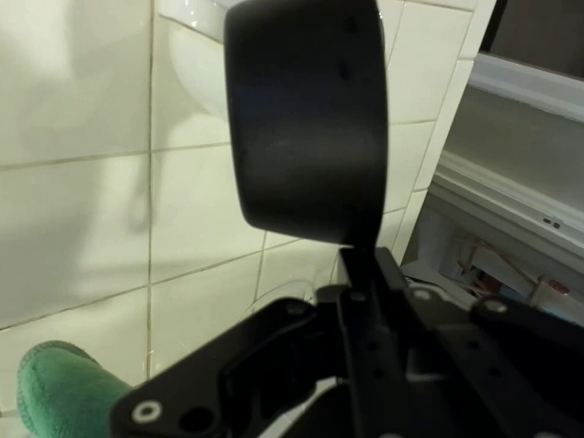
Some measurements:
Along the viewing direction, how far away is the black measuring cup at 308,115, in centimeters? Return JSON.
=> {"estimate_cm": 11.9}
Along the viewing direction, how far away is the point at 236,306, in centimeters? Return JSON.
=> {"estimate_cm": 45.8}
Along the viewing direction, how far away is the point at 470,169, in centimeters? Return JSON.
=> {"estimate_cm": 155.2}
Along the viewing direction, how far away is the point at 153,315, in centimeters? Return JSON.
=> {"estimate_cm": 38.6}
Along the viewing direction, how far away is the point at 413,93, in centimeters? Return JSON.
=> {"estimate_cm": 47.1}
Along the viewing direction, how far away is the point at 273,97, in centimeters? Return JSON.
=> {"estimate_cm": 11.9}
